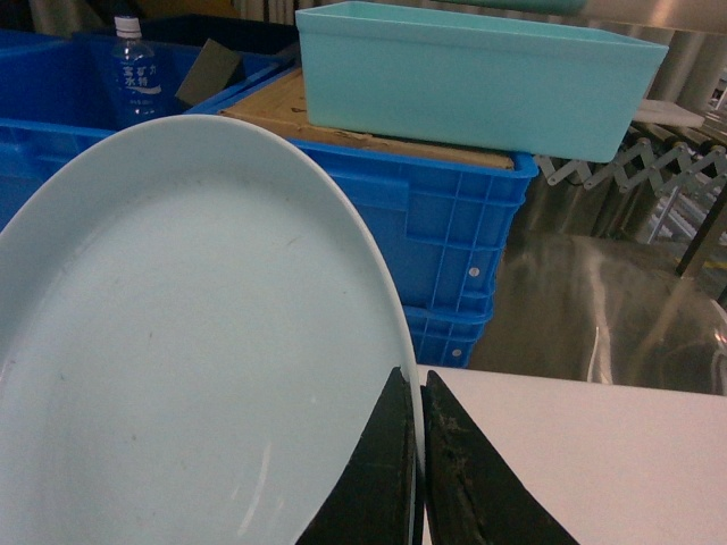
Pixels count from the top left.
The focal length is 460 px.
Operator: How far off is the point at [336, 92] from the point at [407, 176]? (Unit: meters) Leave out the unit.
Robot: 0.115
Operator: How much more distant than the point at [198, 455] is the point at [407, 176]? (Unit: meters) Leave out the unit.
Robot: 0.278
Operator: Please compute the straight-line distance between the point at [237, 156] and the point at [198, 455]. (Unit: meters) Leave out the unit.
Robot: 0.086
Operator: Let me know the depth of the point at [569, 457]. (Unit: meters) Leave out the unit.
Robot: 0.412
